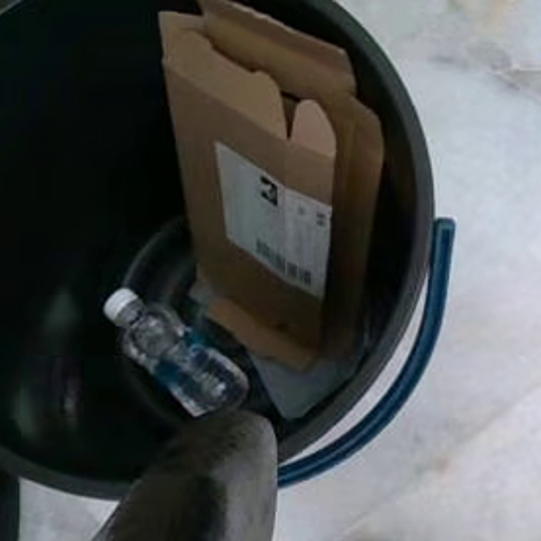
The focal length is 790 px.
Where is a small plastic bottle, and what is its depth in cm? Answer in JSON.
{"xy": [202, 377], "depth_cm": 64.0}
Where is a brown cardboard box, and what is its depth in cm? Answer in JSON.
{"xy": [231, 55], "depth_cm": 44.3}
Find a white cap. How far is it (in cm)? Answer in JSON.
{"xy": [124, 297], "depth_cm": 64.0}
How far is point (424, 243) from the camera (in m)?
0.40
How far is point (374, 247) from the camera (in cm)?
49.4
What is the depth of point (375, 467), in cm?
66.2
